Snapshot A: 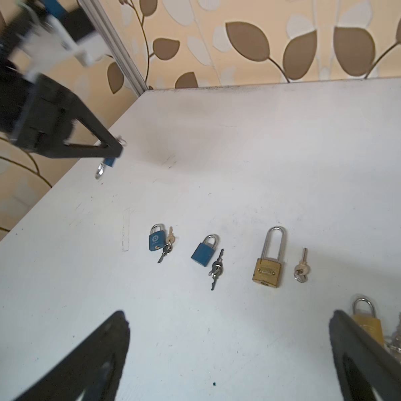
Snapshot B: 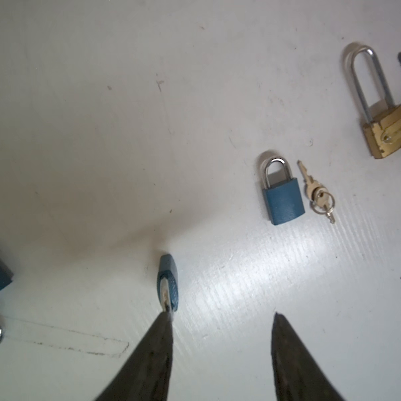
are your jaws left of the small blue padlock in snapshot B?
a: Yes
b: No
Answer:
a: Yes
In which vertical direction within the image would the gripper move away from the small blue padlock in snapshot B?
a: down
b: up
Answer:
a: down
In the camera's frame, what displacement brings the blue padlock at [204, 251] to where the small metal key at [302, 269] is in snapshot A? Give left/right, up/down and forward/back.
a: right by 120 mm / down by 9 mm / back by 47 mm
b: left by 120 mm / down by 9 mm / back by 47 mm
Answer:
a: right by 120 mm / down by 9 mm / back by 47 mm
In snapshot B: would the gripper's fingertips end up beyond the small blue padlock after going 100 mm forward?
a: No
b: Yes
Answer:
b: Yes
